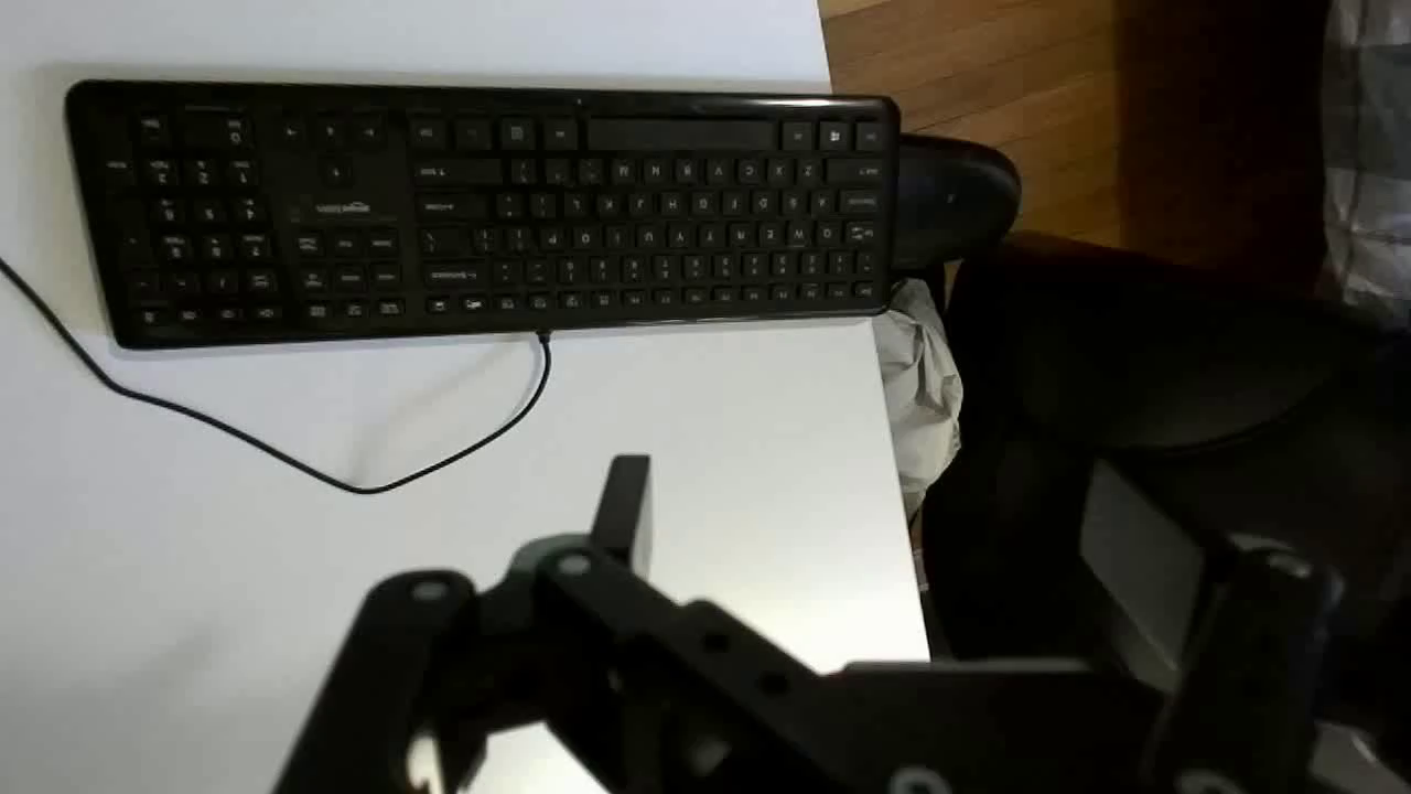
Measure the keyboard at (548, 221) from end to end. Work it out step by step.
True span ~ 45.1 cm
Opposite edges: (85, 213), (891, 227)
Span in pixels = sqrt((891 - 85)**2 + (227 - 213)**2) = 806 px
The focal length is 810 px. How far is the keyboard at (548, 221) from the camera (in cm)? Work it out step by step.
Depth = focal length * true span / span in pixels = 810 * 45.1 / 806 = 45.3 cm
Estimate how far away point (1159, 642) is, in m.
0.134
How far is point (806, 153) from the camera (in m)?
0.495
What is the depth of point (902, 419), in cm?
82.5
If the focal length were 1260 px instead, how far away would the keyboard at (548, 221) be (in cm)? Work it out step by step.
Depth = focal length * true span / span in pixels = 1260 * 45.1 / 806 = 70.5 cm
